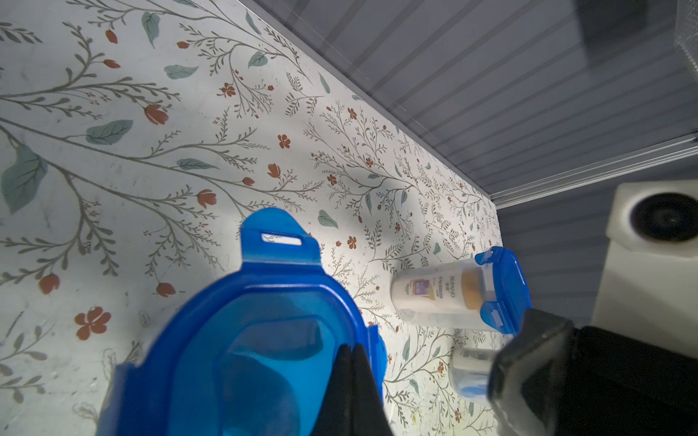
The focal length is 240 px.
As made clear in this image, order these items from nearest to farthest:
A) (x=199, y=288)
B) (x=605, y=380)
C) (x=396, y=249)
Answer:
1. (x=605, y=380)
2. (x=199, y=288)
3. (x=396, y=249)

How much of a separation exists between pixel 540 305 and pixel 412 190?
53.9 cm

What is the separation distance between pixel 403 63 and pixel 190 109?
0.326 metres

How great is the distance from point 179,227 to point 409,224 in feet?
1.072

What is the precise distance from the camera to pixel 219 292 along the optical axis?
0.245ft

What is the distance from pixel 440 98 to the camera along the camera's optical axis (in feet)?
1.502

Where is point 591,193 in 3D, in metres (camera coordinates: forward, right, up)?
(0.648, 0.648, 0.061)

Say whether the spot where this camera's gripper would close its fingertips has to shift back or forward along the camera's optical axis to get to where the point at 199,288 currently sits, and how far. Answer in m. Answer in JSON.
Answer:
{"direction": "forward", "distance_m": 0.098}

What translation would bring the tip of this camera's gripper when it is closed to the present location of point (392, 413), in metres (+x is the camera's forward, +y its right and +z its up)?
(0.200, 0.055, -0.171)

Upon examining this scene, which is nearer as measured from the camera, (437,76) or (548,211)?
(437,76)

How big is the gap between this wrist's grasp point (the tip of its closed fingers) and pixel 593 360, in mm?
115

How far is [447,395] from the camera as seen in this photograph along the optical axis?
1.234 ft

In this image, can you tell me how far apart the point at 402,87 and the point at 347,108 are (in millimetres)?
137

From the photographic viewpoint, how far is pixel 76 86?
0.566 feet

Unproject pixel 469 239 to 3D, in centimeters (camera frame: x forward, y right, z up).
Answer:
(56.6, 28.2, -4.8)

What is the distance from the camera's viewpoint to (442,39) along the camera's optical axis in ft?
1.184

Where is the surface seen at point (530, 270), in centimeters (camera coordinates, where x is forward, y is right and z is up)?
(70.5, 52.8, -14.3)

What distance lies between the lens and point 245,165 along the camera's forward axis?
244 millimetres

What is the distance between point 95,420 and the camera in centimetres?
14.4

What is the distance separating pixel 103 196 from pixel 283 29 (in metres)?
0.283

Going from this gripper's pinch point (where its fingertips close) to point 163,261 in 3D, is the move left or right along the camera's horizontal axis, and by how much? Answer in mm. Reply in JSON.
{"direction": "left", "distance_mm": 138}

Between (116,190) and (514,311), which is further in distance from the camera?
(514,311)

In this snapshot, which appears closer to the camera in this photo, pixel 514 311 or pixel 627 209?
pixel 627 209

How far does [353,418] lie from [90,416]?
0.182 metres

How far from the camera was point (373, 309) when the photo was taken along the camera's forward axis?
314mm

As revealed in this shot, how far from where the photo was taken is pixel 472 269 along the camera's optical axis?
0.893ft

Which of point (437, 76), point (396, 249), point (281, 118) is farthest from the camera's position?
point (437, 76)
